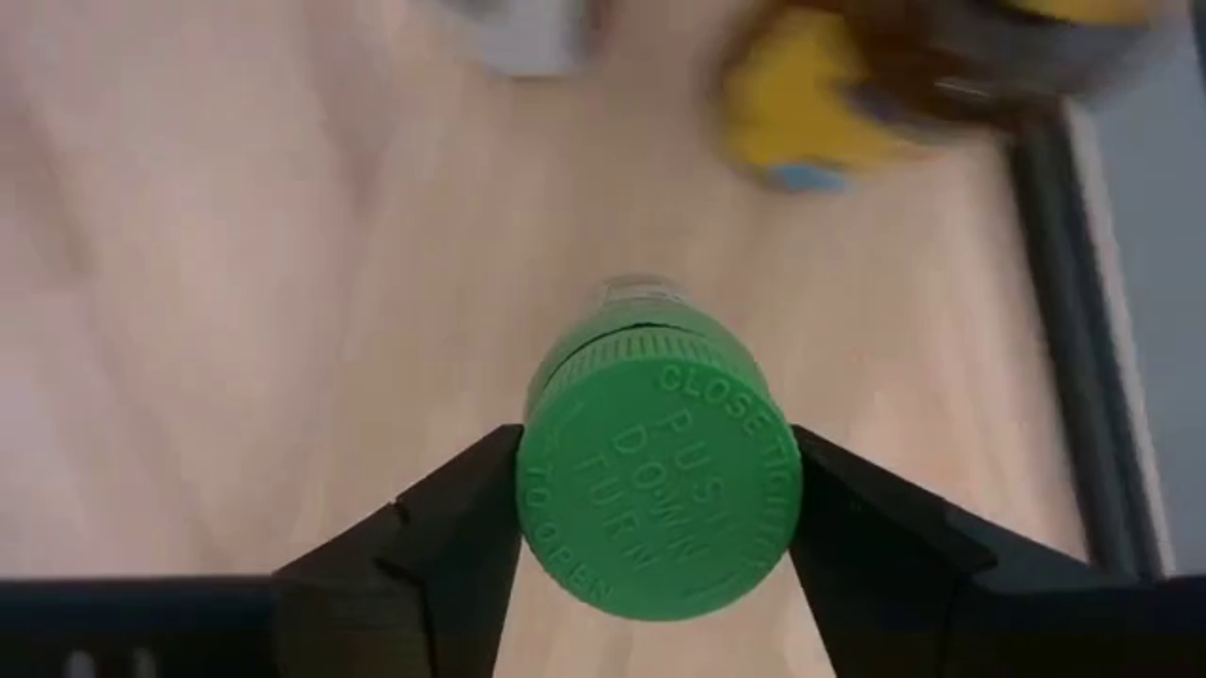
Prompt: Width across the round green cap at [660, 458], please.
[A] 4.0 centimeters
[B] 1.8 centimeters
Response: A

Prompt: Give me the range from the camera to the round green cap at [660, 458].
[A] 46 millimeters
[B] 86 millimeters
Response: B

